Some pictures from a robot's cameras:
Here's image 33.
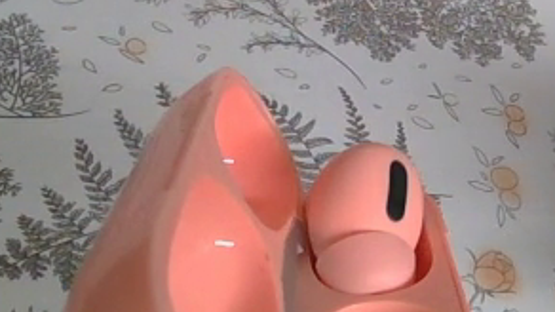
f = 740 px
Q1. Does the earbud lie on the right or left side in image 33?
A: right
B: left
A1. A

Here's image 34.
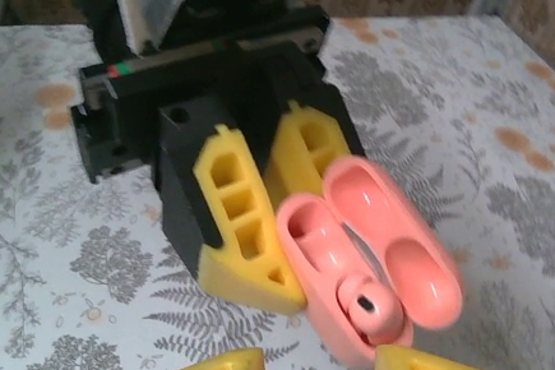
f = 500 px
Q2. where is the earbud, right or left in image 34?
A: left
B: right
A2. B

